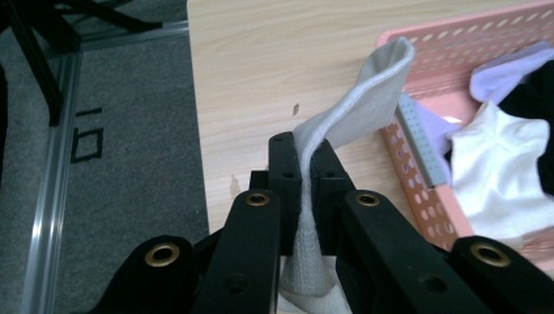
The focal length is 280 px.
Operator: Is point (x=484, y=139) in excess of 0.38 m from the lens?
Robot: No.
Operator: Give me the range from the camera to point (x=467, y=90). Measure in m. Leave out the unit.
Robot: 0.320
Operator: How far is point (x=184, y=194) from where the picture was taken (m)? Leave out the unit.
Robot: 0.931
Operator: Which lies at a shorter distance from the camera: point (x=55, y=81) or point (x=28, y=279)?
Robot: point (x=28, y=279)
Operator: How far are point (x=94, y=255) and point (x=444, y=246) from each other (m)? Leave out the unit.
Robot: 0.977
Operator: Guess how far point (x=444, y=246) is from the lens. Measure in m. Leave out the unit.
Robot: 0.230
